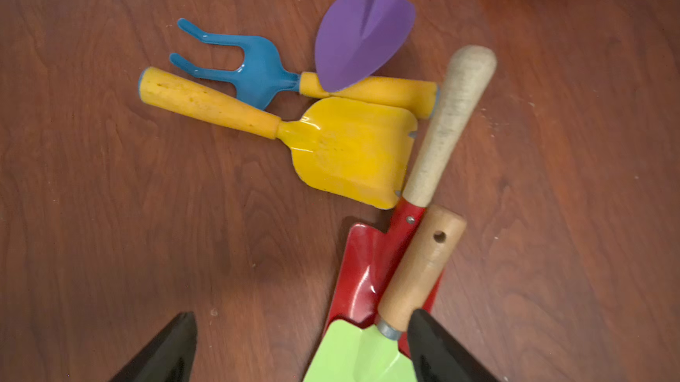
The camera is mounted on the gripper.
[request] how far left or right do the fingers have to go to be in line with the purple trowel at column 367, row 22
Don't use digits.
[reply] Right: five centimetres.
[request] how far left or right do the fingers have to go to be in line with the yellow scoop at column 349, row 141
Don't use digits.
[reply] Right: three centimetres.
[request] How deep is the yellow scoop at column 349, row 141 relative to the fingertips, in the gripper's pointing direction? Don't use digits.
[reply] Twelve centimetres.
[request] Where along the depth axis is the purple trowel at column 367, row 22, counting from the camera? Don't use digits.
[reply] Twenty-one centimetres.
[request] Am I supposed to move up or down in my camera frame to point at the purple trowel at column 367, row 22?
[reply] Up.
